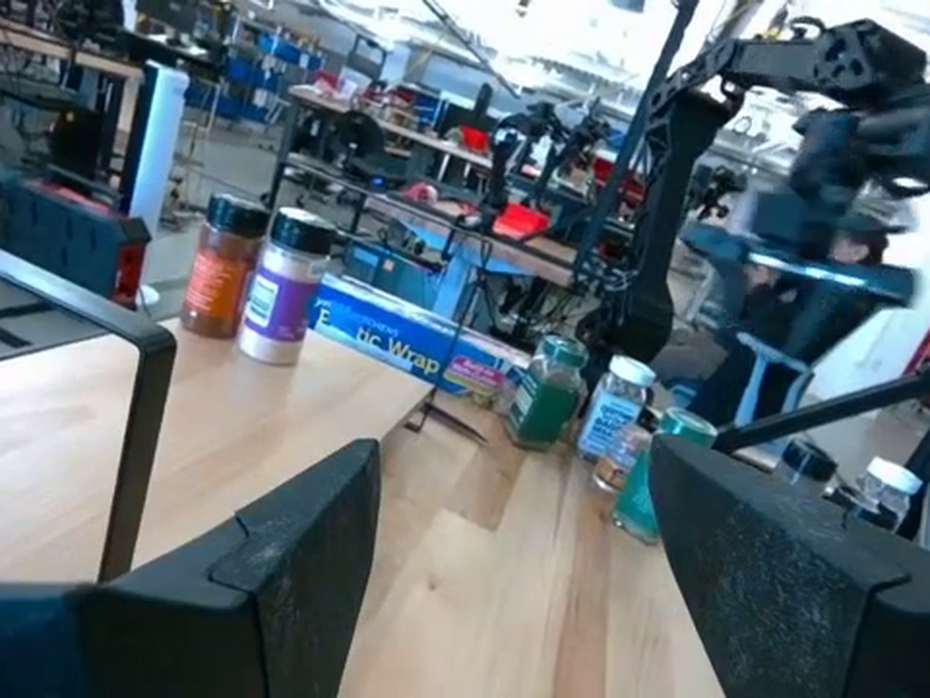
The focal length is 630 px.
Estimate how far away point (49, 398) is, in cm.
33.4
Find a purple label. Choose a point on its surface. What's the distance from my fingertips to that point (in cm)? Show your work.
Where the fingertips would meet: at (509, 465), depth ≈ 11.0 cm
Purple label: at (279, 287), depth ≈ 45.2 cm
Forward = object depth − fingertip depth = 45.2 − 11.0 = 34.2 cm
Right of the fingertips ≈ -13.3 cm
Down from the fingertips ≈ -6.7 cm
Total distance = √(forward² + right² + down²) = √(34.2² + (-13.3)² + (-6.7)²) = 37.3 cm
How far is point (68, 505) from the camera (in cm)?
26.9
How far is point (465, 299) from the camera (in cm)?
236.9
